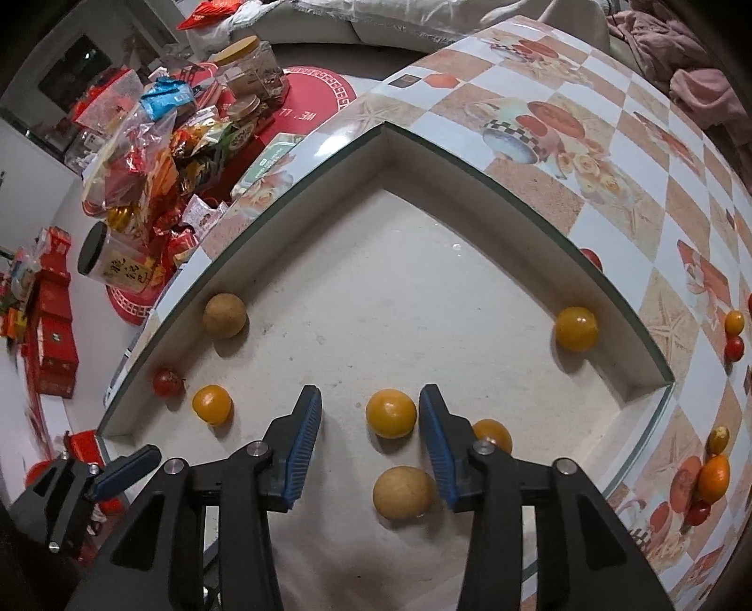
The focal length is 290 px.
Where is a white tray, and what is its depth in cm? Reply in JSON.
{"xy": [395, 268], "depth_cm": 14.8}
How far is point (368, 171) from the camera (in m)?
0.158
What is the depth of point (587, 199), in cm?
13.7
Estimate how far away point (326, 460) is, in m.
0.129
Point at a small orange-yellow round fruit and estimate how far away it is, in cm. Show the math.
Location: (390, 410)
Edge pixels: (365, 413), (416, 413)
Apparent size = 416 - 365 = 51 px
Actual size: about 2.1 cm
Depth = focal length * actual size / apparent size = 290 * 2.1 / 51 = 11.9 cm
